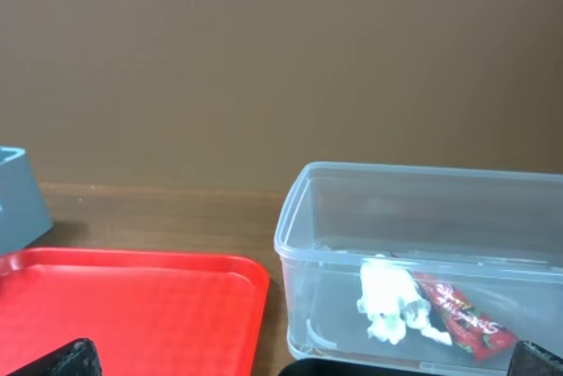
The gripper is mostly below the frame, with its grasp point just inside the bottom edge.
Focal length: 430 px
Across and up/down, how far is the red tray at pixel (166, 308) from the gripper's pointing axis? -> left 12.9 centimeters and down 18.0 centimeters
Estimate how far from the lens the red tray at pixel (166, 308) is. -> 39.3 centimeters
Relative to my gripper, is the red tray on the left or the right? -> left
